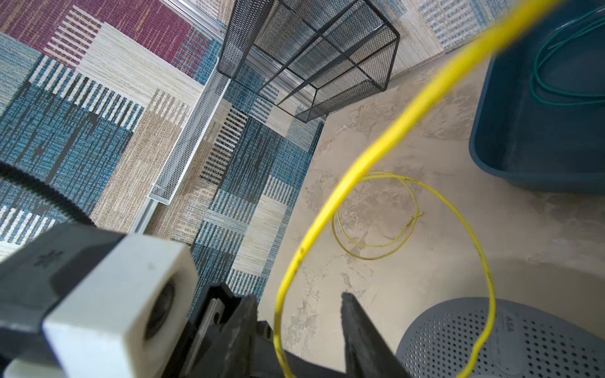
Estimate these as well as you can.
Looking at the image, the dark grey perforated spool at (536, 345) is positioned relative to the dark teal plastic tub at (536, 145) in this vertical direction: down.
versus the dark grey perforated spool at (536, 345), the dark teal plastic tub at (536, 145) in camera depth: farther
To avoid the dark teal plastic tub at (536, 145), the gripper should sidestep left.
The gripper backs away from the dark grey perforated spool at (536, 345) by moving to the left.
